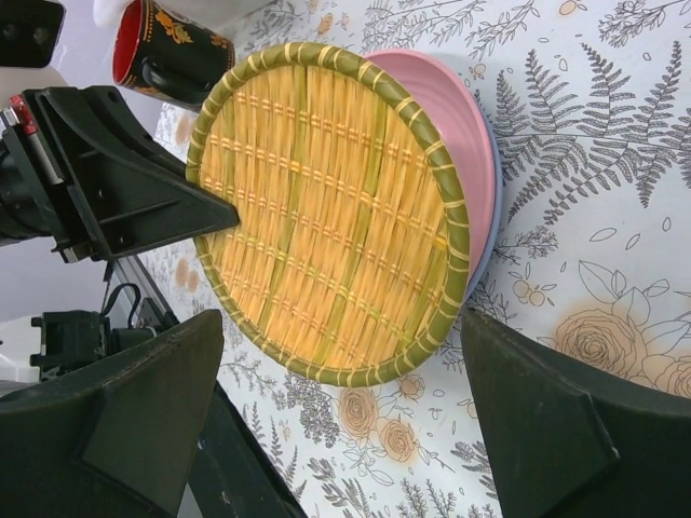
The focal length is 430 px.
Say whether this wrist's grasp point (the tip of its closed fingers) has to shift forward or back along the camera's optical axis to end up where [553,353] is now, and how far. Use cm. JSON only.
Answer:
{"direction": "back", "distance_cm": 4.9}

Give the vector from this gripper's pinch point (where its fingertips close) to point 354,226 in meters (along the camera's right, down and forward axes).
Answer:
(0.006, -0.038, 0.060)

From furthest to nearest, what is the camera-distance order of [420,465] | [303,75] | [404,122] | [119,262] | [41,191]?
[119,262]
[420,465]
[41,191]
[303,75]
[404,122]

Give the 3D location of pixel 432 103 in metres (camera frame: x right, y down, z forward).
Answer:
(0.054, -0.101, 0.266)

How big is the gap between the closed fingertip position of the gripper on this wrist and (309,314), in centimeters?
9.5

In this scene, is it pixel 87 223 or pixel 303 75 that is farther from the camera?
pixel 87 223

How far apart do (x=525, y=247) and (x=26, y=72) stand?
1.017ft

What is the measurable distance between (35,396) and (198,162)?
195mm

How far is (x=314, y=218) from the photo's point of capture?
0.741ft

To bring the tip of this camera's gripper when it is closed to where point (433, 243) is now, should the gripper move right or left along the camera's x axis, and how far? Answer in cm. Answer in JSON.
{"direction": "right", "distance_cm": 3.9}

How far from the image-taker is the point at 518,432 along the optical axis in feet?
0.33

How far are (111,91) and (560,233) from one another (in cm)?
28.2

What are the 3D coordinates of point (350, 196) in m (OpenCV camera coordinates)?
(0.002, -0.033, 0.208)

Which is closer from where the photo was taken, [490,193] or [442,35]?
[490,193]

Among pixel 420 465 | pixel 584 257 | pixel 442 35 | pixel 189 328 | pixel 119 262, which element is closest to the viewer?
pixel 189 328

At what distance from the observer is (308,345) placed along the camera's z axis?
0.804ft

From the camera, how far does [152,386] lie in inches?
3.71

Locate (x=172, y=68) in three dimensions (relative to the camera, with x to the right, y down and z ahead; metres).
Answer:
(-0.198, -0.223, 0.480)

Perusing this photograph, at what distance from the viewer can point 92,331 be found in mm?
511

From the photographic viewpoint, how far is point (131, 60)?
0.46 meters

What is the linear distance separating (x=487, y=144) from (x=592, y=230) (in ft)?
0.23

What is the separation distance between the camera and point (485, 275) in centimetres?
25.4

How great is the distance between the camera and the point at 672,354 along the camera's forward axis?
7.28 inches

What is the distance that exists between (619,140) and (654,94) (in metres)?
0.02

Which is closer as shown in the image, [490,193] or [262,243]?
[490,193]

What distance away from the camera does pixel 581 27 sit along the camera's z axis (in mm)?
228

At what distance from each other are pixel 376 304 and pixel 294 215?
68mm
